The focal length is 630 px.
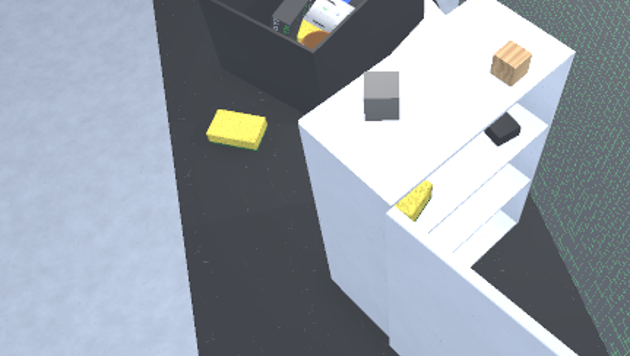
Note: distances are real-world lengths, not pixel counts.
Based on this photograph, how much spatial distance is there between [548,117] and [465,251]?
0.35 m

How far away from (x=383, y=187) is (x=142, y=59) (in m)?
2.29

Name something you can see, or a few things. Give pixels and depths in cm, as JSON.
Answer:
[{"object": "box", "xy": [298, 2], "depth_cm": 135.2}, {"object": "block", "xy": [382, 95], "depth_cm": 73.2}, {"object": "cube", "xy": [510, 63], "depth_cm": 74.9}, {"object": "sponge", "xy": [237, 130], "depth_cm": 134.2}]

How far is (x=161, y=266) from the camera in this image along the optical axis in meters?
2.23

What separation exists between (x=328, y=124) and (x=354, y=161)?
0.210ft

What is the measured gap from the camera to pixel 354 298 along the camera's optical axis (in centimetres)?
111.9

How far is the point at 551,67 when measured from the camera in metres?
0.78

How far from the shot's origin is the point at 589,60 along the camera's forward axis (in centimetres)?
144.7

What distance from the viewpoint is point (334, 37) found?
3.988 ft

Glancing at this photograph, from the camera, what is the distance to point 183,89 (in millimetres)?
1465

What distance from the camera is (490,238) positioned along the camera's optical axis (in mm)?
1167

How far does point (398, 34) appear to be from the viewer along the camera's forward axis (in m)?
1.44

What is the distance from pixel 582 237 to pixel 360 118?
1.22 metres

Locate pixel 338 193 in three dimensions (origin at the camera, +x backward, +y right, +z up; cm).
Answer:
(-82.0, 3.2, -2.0)

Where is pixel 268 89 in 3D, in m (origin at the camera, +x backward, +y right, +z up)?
(-1.417, -0.100, 0.197)
